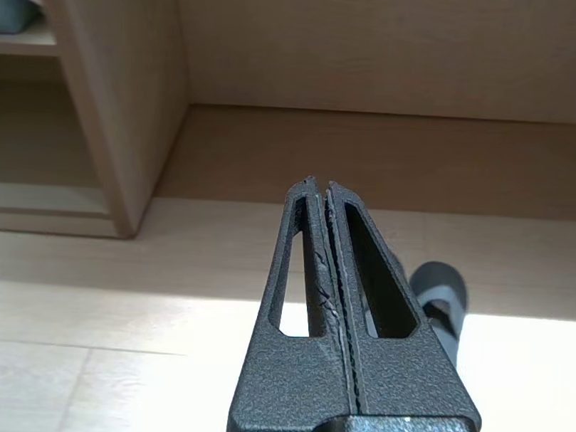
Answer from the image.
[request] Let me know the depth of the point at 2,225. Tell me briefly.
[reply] 97.0 cm.
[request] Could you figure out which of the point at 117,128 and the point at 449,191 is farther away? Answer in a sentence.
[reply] That would be the point at 449,191.
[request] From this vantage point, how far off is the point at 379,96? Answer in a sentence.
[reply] It's about 126.3 cm away.
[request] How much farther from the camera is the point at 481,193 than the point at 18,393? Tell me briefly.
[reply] By about 34.0 cm.
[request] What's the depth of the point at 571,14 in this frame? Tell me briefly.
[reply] Roughly 106.7 cm.
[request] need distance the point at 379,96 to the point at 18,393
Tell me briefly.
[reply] Straight line: 106.5 cm.
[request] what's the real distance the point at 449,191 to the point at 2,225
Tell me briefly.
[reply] Estimated: 99.9 cm.
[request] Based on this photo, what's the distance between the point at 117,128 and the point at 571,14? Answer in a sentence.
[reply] It's about 105.5 cm.
